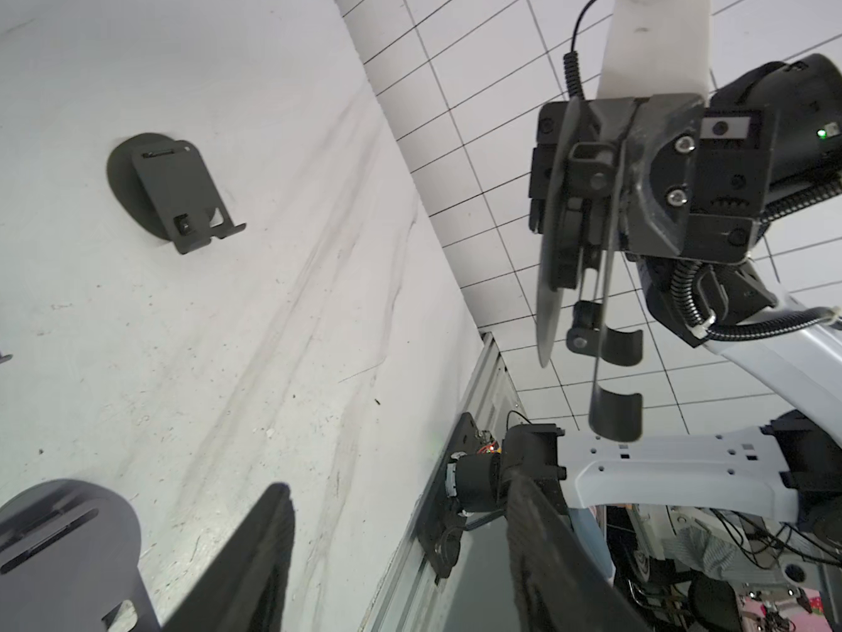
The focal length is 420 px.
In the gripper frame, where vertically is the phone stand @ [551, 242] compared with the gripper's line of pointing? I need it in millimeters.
Shift 24 mm up to line up.
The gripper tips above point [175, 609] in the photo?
Yes.
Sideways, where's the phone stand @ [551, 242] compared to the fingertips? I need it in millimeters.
Roughly 60 mm right for the phone stand @ [551, 242].
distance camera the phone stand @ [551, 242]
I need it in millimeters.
The phone stand @ [551, 242] sits about 150 mm away.
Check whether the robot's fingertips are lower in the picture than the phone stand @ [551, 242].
Yes.
